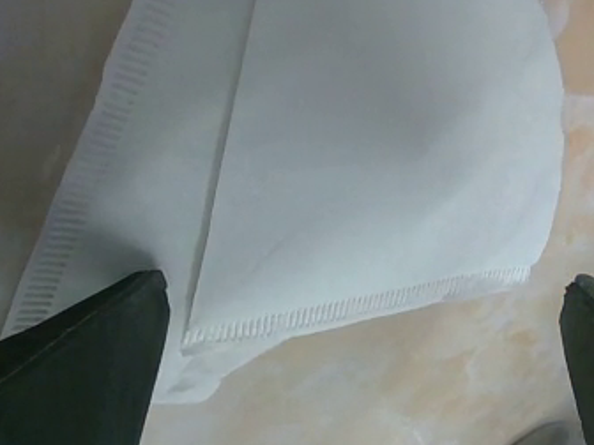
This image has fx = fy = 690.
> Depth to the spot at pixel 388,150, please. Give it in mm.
I'd estimate 163 millimeters.
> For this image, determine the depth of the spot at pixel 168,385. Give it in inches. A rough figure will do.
Roughly 7 inches.
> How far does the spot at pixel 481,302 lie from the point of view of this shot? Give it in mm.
Roughly 233 millimeters.
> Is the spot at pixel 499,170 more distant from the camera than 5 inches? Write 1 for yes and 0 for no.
1
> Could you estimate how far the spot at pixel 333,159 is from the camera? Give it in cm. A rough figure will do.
16 centimeters from the camera.
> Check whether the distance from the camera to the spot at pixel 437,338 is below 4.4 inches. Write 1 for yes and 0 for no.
0
